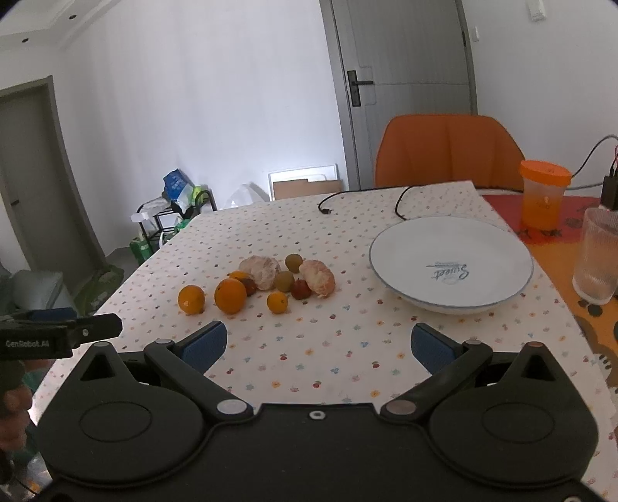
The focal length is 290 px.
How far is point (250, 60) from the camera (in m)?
1.49
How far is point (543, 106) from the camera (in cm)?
76.9
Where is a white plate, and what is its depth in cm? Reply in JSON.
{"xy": [445, 263], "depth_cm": 35.3}
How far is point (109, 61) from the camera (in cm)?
147.2
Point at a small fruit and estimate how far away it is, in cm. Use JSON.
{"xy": [277, 300], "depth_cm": 32.7}
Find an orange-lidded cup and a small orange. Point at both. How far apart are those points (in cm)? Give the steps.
Orange-lidded cup: pixel (545, 182), depth ≈ 34.7 cm
Small orange: pixel (230, 293), depth ≈ 33.5 cm
Offset across the image ≈ 50.1 cm
Depth offset = 34.7 − 33.5 = 1.2 cm
Distance = √(offset across the image² + depth offset²) = √(50.1² + 1.2²) = 50.1 cm
